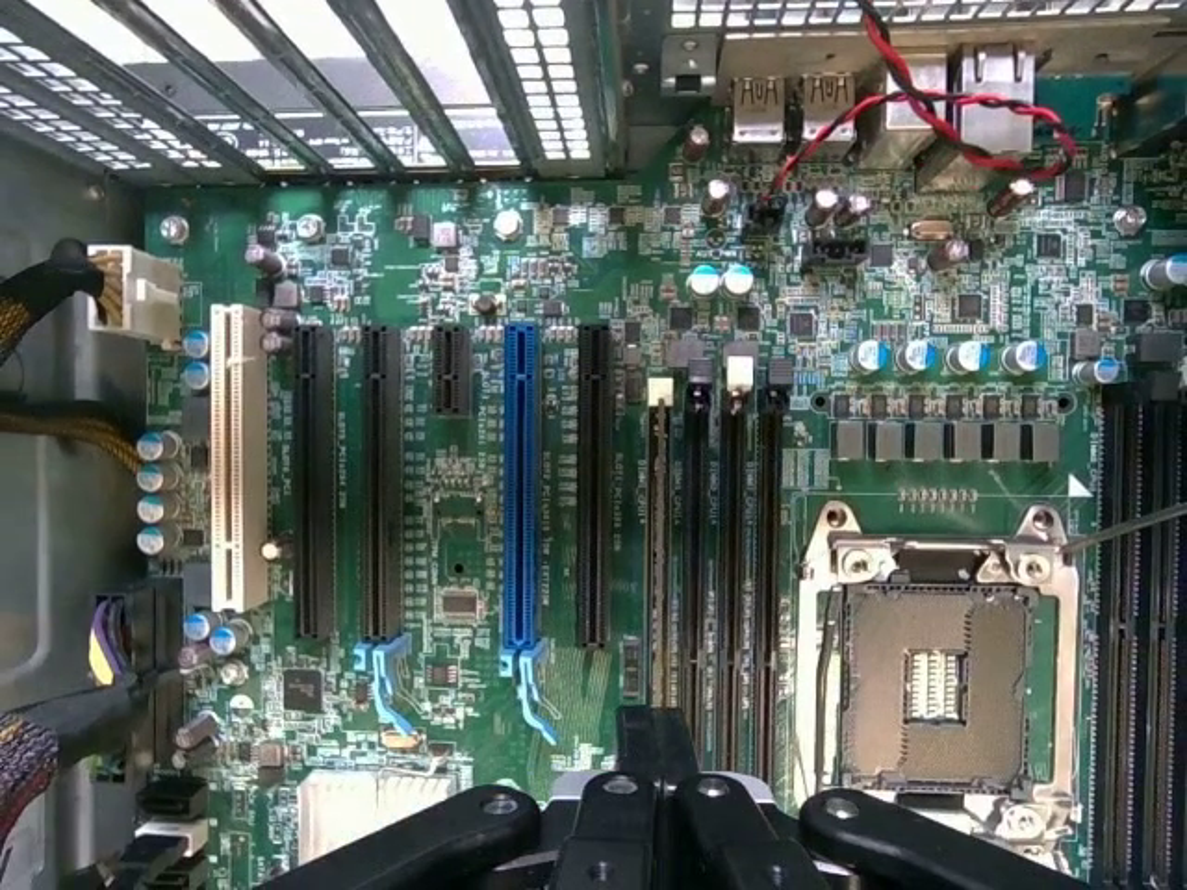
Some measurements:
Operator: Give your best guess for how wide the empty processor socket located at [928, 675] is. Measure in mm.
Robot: ~48mm
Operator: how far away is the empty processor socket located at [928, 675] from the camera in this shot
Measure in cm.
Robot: ~20.4cm
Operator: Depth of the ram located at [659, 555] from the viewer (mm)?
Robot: ~207mm
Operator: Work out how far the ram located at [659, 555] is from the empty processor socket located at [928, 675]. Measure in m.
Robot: ~0.083m
